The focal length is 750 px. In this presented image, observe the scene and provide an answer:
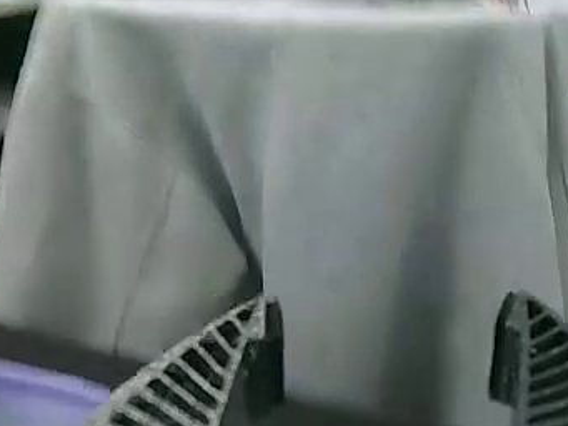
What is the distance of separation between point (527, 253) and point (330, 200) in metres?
0.172

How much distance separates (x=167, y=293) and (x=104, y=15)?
0.772 feet

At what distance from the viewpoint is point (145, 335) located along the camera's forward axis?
670 mm

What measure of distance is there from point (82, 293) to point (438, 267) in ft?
1.026

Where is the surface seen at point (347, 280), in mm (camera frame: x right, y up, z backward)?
(54, -57, -643)

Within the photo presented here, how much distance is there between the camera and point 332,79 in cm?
59.0

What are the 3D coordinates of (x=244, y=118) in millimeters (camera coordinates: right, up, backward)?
(-32, 76, -613)

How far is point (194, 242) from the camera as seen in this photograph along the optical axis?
0.646m

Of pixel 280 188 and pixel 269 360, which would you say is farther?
pixel 280 188

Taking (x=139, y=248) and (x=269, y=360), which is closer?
(x=269, y=360)

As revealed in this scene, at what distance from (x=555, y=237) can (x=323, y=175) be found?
20.6 cm

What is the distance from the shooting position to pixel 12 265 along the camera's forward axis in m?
0.656

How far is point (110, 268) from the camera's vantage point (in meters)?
0.670

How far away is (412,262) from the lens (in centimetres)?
64.4

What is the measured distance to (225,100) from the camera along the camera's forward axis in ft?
1.996

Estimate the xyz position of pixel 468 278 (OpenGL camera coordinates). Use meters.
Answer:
(0.159, -0.057, -0.643)

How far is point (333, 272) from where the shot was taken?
641 millimetres

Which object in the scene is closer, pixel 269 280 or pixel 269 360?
pixel 269 360

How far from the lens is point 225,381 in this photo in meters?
0.110

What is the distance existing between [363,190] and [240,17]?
16.9cm

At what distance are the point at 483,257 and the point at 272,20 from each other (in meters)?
0.264
